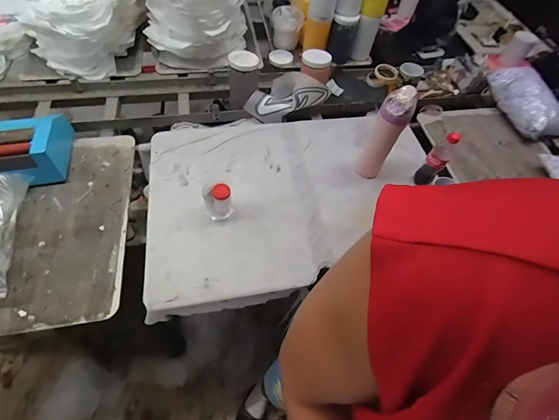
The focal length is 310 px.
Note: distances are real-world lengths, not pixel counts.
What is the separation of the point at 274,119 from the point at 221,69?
0.31 metres

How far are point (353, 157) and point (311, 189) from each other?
200mm

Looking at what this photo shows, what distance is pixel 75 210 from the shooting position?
79.7 cm

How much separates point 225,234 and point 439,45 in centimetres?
127.3

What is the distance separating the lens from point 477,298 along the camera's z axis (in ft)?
0.47

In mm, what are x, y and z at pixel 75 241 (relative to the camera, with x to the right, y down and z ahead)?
(-502, 77, 752)

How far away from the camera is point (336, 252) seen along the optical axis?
2.536 feet

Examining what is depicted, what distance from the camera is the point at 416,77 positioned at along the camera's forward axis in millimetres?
1082

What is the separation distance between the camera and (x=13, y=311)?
658 mm

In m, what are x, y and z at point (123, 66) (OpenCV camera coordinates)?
(-0.590, -0.540, 1.156)

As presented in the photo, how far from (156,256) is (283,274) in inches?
12.20

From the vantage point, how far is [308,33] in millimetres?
1190

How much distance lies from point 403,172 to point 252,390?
3.311 ft

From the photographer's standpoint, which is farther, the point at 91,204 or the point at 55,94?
the point at 55,94

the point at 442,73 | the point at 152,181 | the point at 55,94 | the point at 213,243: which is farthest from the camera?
the point at 442,73

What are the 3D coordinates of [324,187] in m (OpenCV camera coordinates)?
(0.133, -0.067, 0.900)

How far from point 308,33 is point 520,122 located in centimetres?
82.9

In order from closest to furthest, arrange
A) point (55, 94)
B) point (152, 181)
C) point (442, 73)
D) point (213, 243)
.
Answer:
point (213, 243), point (152, 181), point (55, 94), point (442, 73)

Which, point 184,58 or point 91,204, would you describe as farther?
point 184,58

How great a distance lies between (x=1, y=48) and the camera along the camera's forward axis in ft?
3.51

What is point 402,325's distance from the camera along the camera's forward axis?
170 mm

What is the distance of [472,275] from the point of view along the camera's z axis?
5.65 inches

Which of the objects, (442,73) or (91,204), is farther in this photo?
(442,73)
